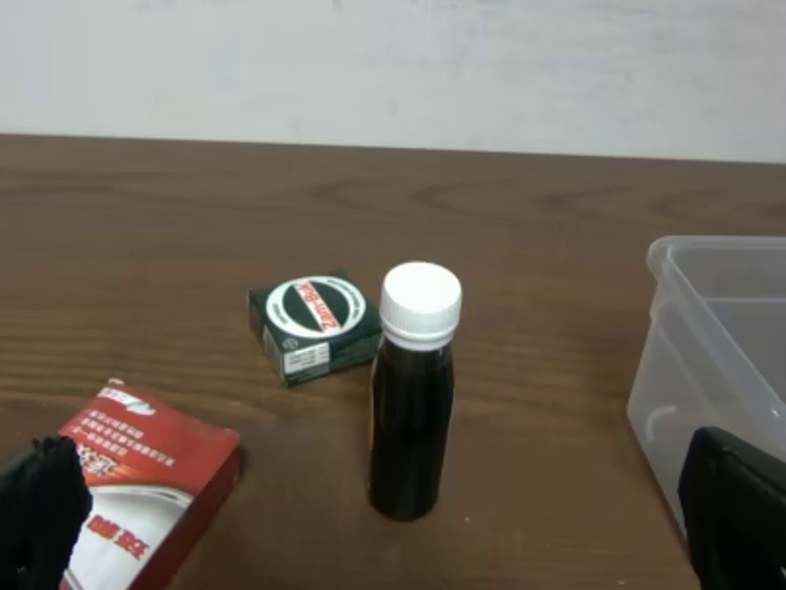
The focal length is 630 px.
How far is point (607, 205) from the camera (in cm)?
53.8
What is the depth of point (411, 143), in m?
0.619
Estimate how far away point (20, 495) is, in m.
0.079
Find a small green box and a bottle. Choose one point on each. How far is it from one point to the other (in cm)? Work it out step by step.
Small green box: at (314, 318), depth ≈ 34.9 cm
Bottle: at (423, 295), depth ≈ 22.9 cm
Offset across the image ≈ 5.5 cm
Depth offset = 34.9 − 22.9 = 12.0 cm
Total distance = √(offset across the image² + depth offset²) = √(5.5² + 12.0²) = 13.2 cm
